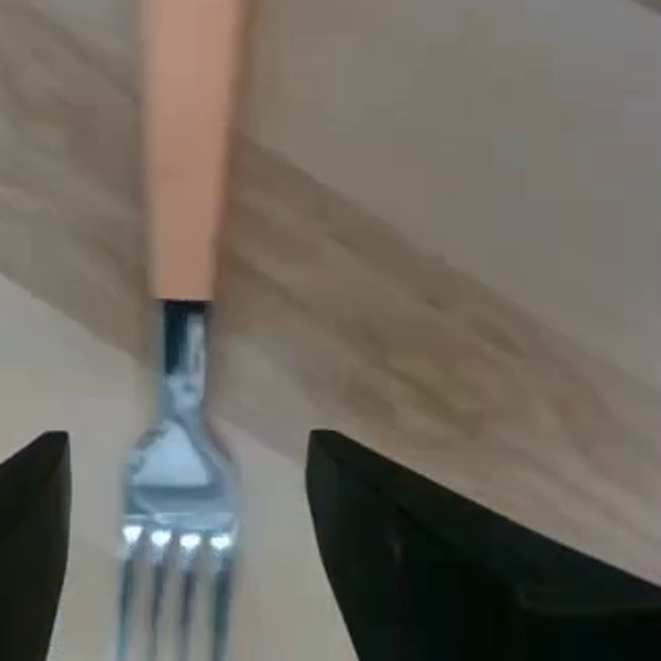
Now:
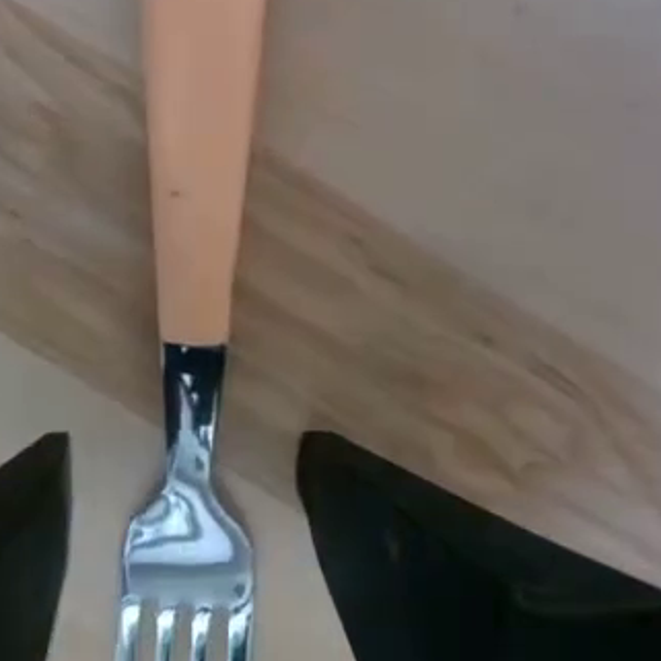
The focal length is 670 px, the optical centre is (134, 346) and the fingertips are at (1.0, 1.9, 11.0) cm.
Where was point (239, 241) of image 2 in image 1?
[222, 213]
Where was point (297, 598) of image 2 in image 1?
[277, 525]
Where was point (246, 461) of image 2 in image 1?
[231, 405]
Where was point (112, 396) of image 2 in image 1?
[116, 345]
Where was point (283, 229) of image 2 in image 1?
[261, 204]
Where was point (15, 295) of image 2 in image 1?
[36, 256]
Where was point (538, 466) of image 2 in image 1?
[484, 415]
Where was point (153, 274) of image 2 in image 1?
[148, 240]
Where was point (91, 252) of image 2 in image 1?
[101, 221]
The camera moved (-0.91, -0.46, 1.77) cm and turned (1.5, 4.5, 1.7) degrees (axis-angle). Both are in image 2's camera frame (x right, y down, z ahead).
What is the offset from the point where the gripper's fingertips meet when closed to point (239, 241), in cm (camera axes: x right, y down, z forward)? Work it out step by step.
Match in image 1: (222, 213)
Lens distortion: small
With the camera's turn undone = (222, 213) rotated by (-1.5, -4.5, -1.7) degrees = (165, 230)
Parallax in x = 165 - 239 = -74 px
Pixels from centre = 165 - 134 = 31 px
Depth = (focal length * move right - pixels from centre * move ahead) / parallax = (670 * (-0.91) - 31 * 1.77) / (-74) = (-609.7 - 54.87) / (-74) = -664.57 / (-74) = 9.0 cm
Right of the camera = (x - centre x) * depth / focal length = (239 - 134) * 9.0 / 670 = 1.4 cm
Down from the camera = (y - centre y) * depth / focal length = (241 - 346) * 9.0 / 670 = -1.4 cm
Offset = (right, down, depth) - fingertips = (1.4, -1.4, 9.0) - (1.0, 1.9, 11.0) = (0.4, -3.3, -2.0) cm
Between the fingers? no
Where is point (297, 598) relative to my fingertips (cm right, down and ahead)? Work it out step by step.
Match in image 1: (277, 525)
Lens distortion: small
With the camera's turn undone = (277, 525) rotated by (-1.5, -4.5, -1.7) degrees = (229, 538)
Parallax in x = 229 - 297 = -68 px
Pixels from centre = 229 - 134 = 95 px
Depth = (focal length * move right - pixels from centre * move ahead) / parallax = (670 * (-0.91) - 95 * 1.77) / (-68) = (-609.7 - 168.15) / (-68) = -777.85 / (-68) = 11.4 cm
Right of the camera = (x - centre x) * depth / focal length = (297 - 134) * 11.4 / 670 = 2.8 cm
Down from the camera = (y - centre y) * depth / focal length = (598 - 346) * 11.4 / 670 = 4.3 cm
Offset = (right, down, depth) - fingertips = (2.8, 4.3, 11.4) - (1.0, 1.9, 11.0) = (1.8, 2.4, 0.4) cm
Between the fingers? no
